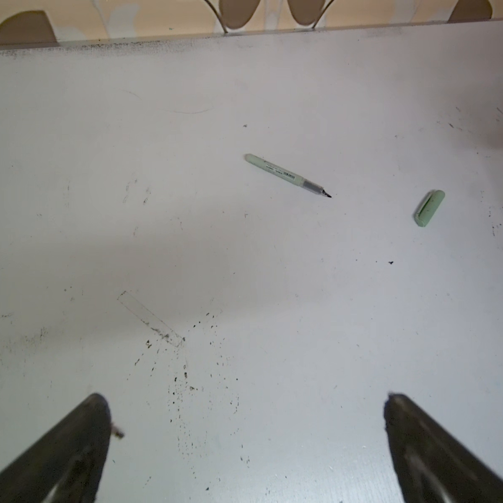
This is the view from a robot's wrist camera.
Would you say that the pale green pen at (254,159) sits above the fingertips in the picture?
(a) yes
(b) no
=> a
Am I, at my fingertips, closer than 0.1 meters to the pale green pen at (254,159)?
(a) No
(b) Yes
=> a
